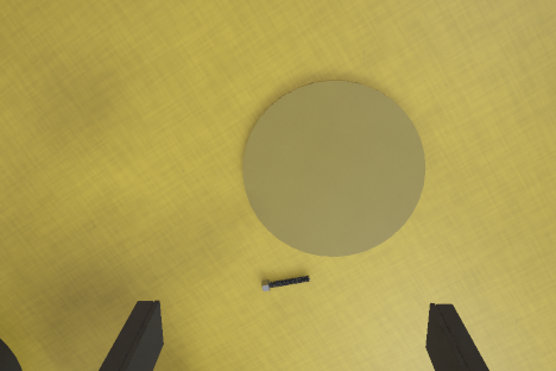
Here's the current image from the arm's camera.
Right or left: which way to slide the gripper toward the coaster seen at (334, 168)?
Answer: right
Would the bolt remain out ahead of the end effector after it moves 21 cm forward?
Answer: Nope.
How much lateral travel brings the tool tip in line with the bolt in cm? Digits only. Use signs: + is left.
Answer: 0.5
